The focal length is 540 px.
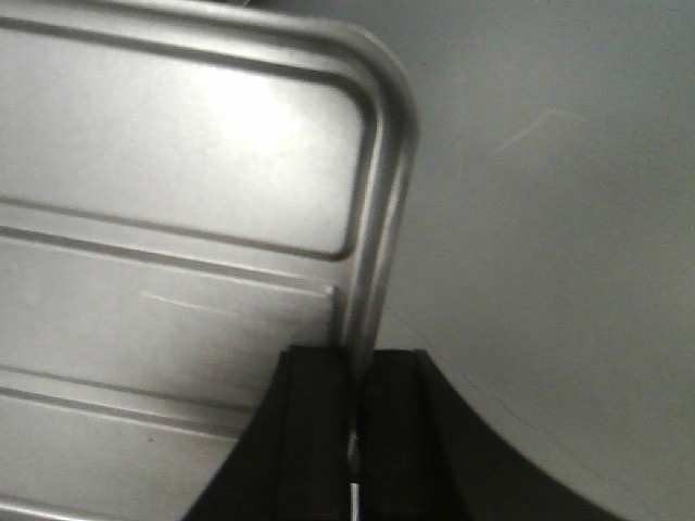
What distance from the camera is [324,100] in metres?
0.102

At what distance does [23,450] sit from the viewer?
13.9 cm

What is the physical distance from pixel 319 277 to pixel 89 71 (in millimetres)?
61

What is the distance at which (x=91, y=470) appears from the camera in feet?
0.456

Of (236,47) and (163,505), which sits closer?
(236,47)

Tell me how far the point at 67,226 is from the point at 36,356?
0.116 ft

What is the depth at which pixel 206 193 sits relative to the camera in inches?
4.37

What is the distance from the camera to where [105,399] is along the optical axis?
0.131 m

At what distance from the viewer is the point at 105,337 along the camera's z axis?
0.408 feet

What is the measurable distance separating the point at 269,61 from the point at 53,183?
0.053 meters

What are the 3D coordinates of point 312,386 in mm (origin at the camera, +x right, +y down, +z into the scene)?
(-6, 26, 97)

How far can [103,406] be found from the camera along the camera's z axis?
0.431 ft

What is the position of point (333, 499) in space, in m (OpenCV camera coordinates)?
(-0.002, 0.034, 0.071)

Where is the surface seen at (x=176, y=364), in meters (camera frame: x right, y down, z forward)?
(-0.040, 0.028, 0.125)

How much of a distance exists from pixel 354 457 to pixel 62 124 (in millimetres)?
86

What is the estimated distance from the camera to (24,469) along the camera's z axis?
141mm

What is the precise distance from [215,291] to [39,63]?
0.186ft

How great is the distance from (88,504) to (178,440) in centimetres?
3.7

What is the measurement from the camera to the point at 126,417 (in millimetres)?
132
